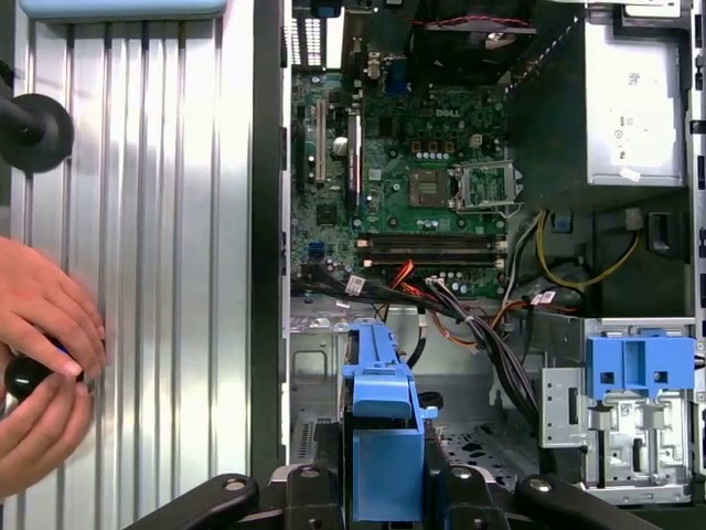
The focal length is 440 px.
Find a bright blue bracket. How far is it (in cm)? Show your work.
Position in the image: (648, 363)
Opposite edges: (640, 334), (642, 393)
Span in the image = √((642 - 640)² + (393 - 334)²) = 59 px
Physical span ≈ 4.6 cm
Distance from the camera = focal length · physical span / span in the image = 440 · 4.6 / 59 = 34.3 cm
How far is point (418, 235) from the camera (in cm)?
46.7
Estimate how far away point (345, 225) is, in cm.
46.7
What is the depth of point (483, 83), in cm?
44.8
